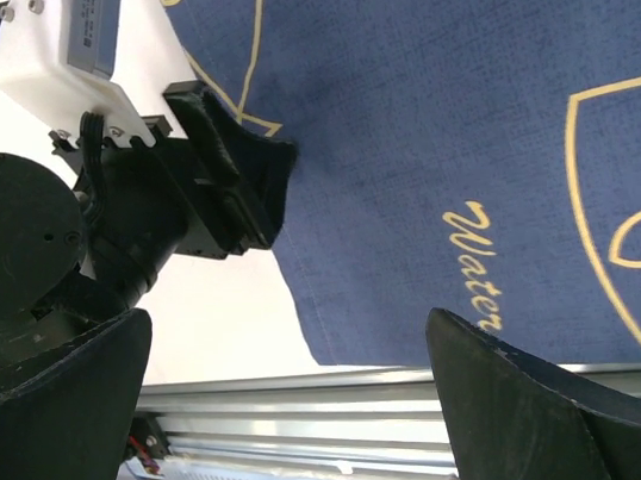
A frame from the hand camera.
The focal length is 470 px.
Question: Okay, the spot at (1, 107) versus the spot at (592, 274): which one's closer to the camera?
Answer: Looks like the spot at (592, 274).

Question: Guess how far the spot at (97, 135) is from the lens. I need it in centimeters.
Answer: 20.9 cm, roughly.

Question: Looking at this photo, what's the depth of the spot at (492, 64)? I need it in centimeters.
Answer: It's roughly 24.0 cm from the lens.

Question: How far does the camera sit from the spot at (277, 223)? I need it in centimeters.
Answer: The camera is 27.7 cm from the spot at (277, 223).

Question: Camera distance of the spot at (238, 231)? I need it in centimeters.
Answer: It's about 26.1 cm away.

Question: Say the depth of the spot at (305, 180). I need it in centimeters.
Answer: The depth is 32.0 cm.

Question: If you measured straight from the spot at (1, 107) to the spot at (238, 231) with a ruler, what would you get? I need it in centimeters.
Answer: I'd say 37.8 cm.

